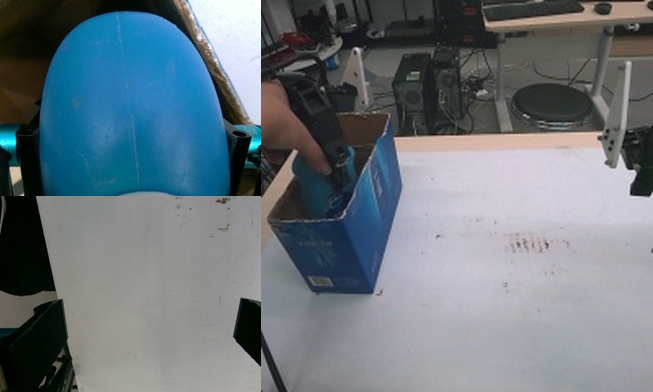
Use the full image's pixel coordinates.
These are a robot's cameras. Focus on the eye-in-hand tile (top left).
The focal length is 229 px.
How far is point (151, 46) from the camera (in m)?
0.073
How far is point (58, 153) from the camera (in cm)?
6.9
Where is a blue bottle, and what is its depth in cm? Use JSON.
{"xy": [132, 123], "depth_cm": 6.6}
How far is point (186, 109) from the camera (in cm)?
6.8
